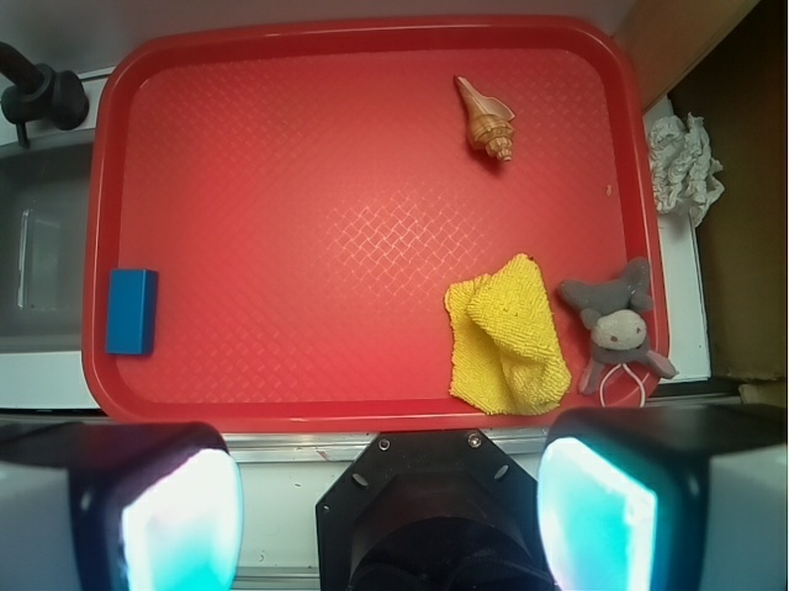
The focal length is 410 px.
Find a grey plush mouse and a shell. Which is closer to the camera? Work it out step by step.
Grey plush mouse: pixel (614, 324), depth ≈ 24.7 cm
Shell: pixel (485, 120), depth ≈ 28.1 cm
Comparison: 24.7 < 28.1
Answer: grey plush mouse
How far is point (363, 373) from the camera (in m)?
0.28
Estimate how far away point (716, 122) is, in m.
0.26
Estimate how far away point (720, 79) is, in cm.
24.6
